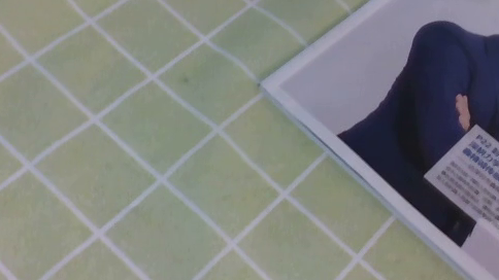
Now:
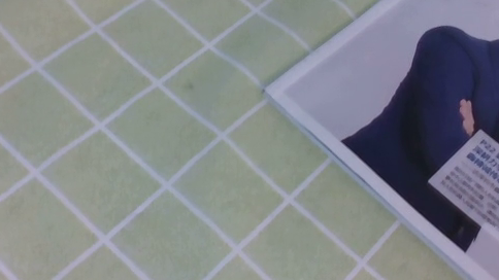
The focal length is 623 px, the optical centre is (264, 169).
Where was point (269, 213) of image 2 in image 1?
[264, 208]
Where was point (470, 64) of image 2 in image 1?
[466, 59]
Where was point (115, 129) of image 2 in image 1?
[110, 123]
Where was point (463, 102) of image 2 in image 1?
[459, 97]
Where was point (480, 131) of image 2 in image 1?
[476, 126]
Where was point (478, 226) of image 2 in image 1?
[474, 222]
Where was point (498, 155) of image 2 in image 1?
[494, 151]
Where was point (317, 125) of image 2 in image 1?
[312, 119]
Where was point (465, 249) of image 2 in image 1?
[460, 244]
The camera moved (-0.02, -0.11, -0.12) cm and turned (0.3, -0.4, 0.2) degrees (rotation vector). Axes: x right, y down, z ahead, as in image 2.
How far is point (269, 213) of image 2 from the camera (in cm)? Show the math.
Match in image 1: (264, 208)
Lens distortion: small
With the camera's turn undone = (264, 208) rotated by (-0.3, 0.4, -0.2) degrees = (268, 211)
Disparity in y = 211 - 213 = -2 px, too small to triangulate
Estimated depth: about 30.6 cm
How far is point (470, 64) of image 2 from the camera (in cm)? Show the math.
Match in image 1: (466, 59)
Lens distortion: small
With the camera's turn undone = (466, 59) rotated by (-0.3, 0.4, -0.2) degrees = (470, 61)
Disparity in y = 61 - 64 = -3 px, too small to triangulate
Estimated depth: about 36.5 cm
